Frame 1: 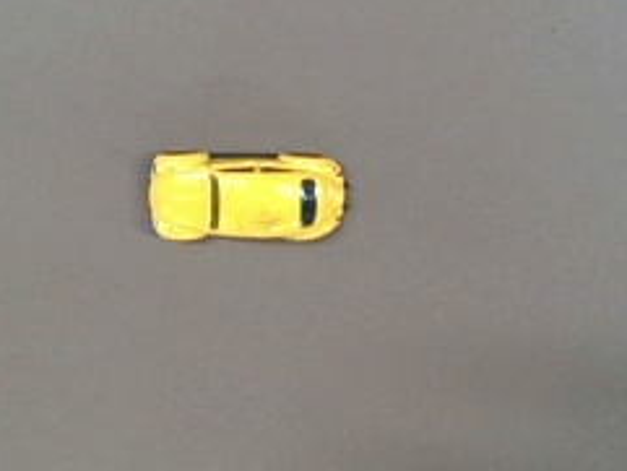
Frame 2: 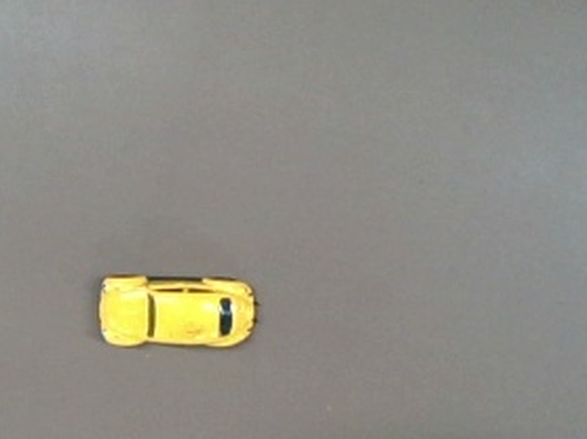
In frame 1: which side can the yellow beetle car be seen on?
left

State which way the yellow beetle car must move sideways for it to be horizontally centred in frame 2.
right

